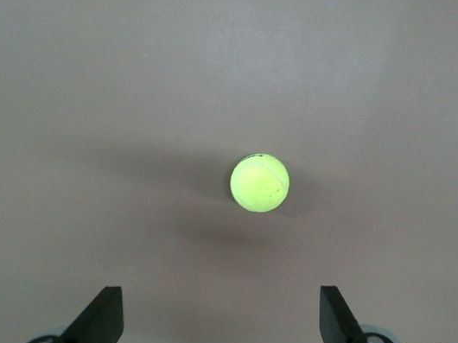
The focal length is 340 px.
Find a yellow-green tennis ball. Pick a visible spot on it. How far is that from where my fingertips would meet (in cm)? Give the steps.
Where the fingertips would meet: at (222, 292), depth ≈ 16.4 cm
Yellow-green tennis ball: at (259, 183), depth ≈ 36.1 cm
Forward = object depth − fingertip depth = 36.1 − 16.4 = 19.7 cm
Right of the fingertips ≈ 2.7 cm
Down from the fingertips ≈ -4.4 cm
Total distance = √(forward² + right² + down²) = √(19.7² + 2.7² + (-4.4)²) = 20.4 cm
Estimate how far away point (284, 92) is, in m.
0.389
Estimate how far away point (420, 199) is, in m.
0.418
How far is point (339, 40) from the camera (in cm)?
37.8
